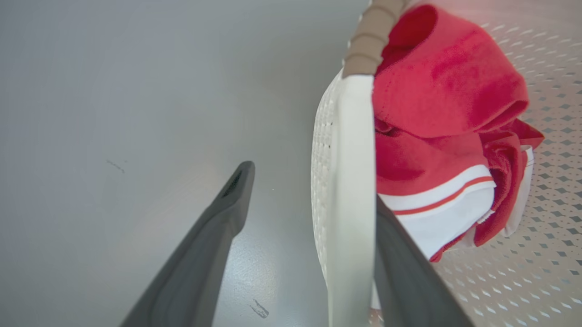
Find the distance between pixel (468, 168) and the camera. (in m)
0.128 m
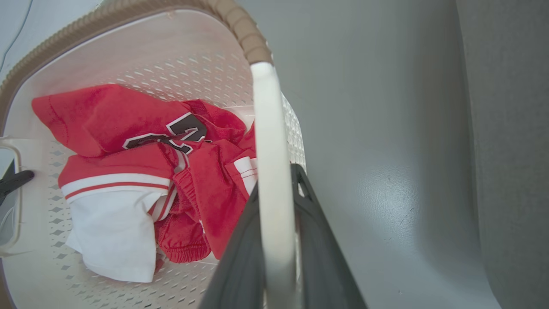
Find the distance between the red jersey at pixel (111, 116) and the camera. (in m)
0.188 m
